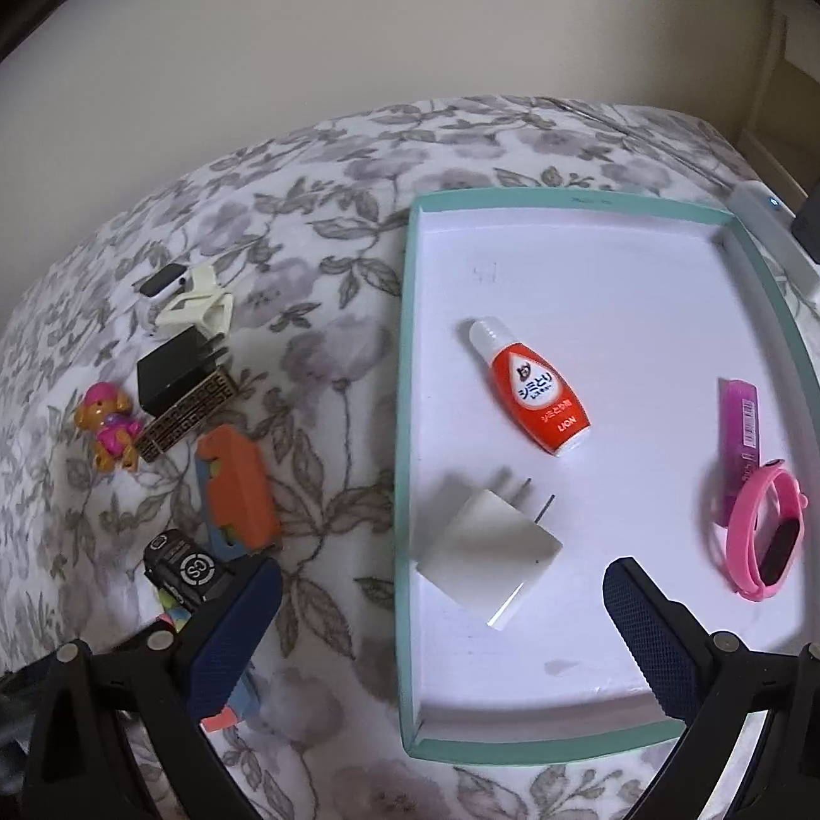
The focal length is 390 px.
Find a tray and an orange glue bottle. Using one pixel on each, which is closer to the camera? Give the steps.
Tray: at (651, 300), depth ≈ 19.4 cm
Orange glue bottle: at (539, 400), depth ≈ 16.3 cm
Comparison: 16.3 < 19.4
Answer: orange glue bottle
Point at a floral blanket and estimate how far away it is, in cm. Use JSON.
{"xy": [298, 220], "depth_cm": 25.6}
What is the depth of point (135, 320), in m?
0.251
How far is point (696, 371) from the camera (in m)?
0.178
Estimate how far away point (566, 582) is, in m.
0.156
